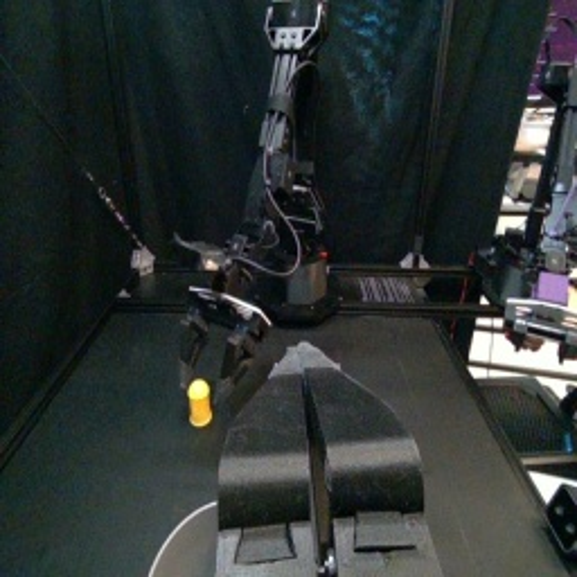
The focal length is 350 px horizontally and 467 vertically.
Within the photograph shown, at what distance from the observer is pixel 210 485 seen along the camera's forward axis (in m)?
0.501
